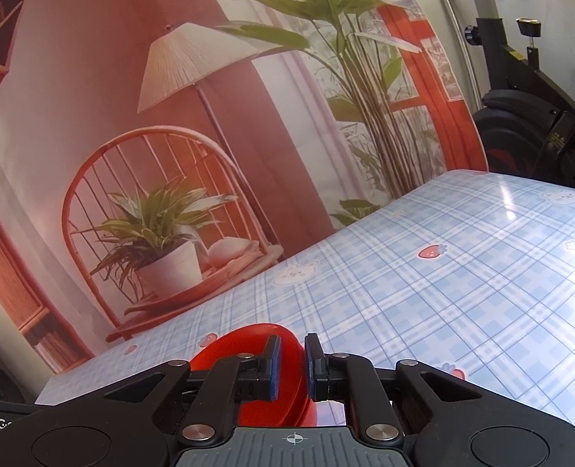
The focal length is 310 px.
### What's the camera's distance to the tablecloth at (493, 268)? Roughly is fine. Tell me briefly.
Depth: 23 centimeters.

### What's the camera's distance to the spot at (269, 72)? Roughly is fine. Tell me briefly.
Depth: 53 centimeters.

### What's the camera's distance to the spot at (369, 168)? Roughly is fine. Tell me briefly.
Depth: 61 centimeters.

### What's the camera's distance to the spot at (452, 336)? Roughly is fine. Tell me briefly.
Depth: 19 centimeters.

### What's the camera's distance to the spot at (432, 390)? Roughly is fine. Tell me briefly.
Depth: 6 centimeters.

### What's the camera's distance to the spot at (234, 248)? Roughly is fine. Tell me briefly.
Depth: 62 centimeters.

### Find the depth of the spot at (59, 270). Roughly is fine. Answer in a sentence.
It's about 57 centimeters away.

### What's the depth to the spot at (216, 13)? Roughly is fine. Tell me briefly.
47 centimeters from the camera.

